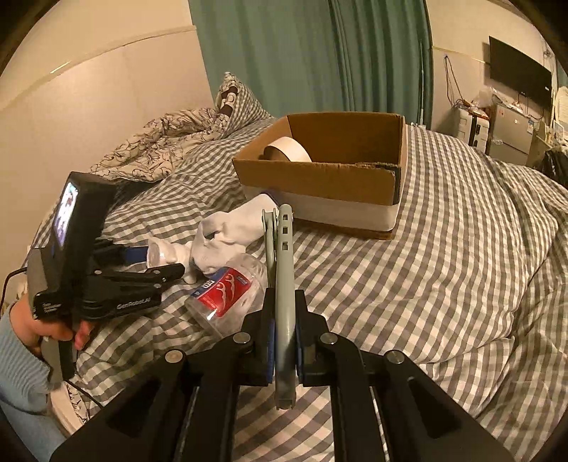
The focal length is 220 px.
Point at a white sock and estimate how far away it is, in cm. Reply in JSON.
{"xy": [223, 235], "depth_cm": 24.1}
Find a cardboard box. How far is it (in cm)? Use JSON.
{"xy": [350, 188], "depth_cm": 22.6}
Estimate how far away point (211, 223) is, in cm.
24.0
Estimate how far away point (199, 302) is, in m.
0.191
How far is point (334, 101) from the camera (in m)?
1.767
